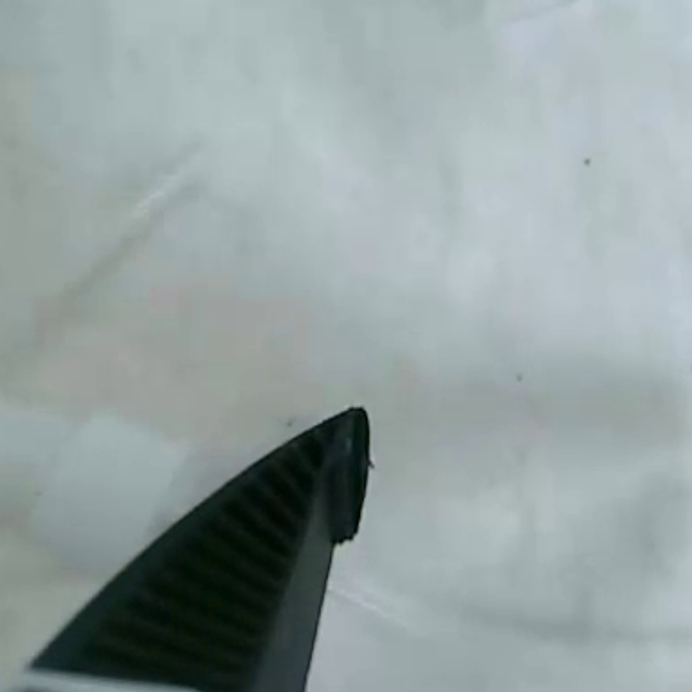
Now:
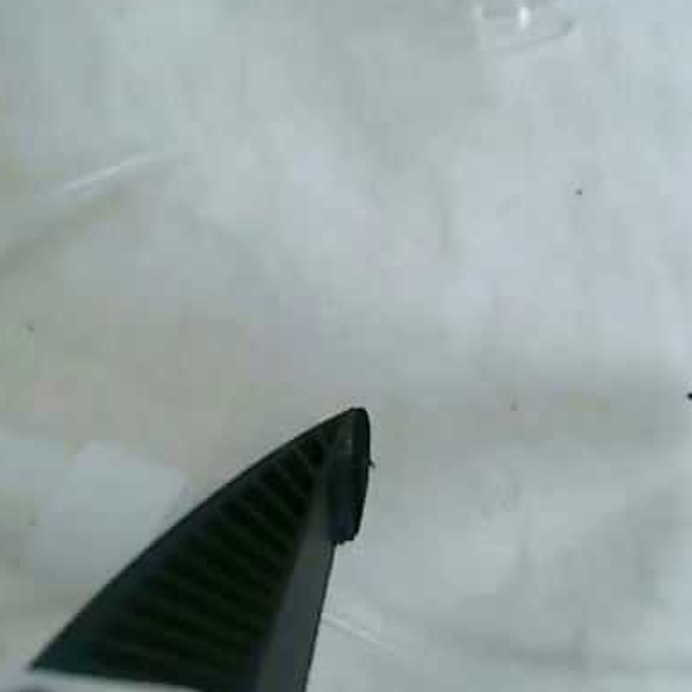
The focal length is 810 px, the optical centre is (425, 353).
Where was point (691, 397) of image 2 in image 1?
out of view
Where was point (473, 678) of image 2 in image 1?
[479, 648]
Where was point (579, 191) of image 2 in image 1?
[587, 161]
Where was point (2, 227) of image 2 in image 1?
[2, 200]
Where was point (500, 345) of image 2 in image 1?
[506, 318]
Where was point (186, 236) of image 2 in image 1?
[189, 209]
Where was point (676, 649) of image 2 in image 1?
[681, 619]
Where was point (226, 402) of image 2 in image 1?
[231, 376]
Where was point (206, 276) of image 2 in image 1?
[210, 249]
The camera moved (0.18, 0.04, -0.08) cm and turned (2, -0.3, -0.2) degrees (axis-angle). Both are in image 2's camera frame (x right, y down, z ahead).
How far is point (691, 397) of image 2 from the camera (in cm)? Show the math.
In image 1: out of view, so can't triangulate
Depth ≈ 14.4 cm
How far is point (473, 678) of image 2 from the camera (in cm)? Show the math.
In image 1: (479, 648)
Lens distortion: small
Without the rotation = (479, 648) rotated by (-2, 0.3, 0.2) degrees = (483, 681)
Parallax in x = 483 - 473 = 10 px
Pixels from centre = 483 - 425 = 58 px
Depth = (focal length · move right - pixels from centre · move ahead) / parallax = (810 · 0.18 - 58 · (-0.08)) / 10 = (145.8 - (-4.64)) / 10 = 150.44 / 10 = 15.0 cm
